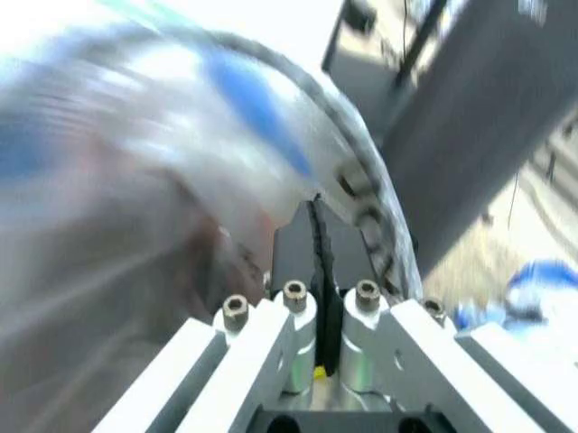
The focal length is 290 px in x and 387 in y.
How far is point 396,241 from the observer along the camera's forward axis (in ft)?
0.622

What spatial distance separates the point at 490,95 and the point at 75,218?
0.540 metres

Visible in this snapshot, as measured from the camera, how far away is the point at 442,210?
1.815 ft

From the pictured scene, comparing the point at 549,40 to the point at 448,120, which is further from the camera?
the point at 448,120

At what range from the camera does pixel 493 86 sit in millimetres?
446

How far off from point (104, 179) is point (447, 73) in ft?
1.745

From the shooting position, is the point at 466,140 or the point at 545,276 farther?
the point at 545,276

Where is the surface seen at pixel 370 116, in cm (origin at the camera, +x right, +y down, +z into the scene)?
(28.3, -26.0, 99.6)

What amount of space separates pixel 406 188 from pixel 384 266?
417 mm

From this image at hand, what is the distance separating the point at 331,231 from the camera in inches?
4.62

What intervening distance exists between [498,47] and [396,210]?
0.395 m

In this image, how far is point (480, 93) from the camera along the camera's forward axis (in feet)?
1.507

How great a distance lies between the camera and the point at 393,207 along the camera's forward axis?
18.6cm

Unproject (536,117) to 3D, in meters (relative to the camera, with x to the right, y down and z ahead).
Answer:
(0.368, -0.112, 0.430)

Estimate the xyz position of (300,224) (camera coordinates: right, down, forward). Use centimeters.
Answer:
(0.5, 0.2, 12.3)

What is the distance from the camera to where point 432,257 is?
61.0 centimetres

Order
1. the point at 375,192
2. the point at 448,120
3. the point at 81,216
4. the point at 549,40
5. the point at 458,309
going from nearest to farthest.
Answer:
1. the point at 81,216
2. the point at 375,192
3. the point at 549,40
4. the point at 448,120
5. the point at 458,309

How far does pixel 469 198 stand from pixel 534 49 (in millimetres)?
192

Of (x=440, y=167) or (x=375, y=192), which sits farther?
(x=440, y=167)

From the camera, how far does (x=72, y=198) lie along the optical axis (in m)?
0.143

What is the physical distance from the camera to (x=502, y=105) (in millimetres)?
446

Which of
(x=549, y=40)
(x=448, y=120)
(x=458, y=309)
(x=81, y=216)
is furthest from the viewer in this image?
(x=458, y=309)

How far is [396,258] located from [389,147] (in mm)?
464
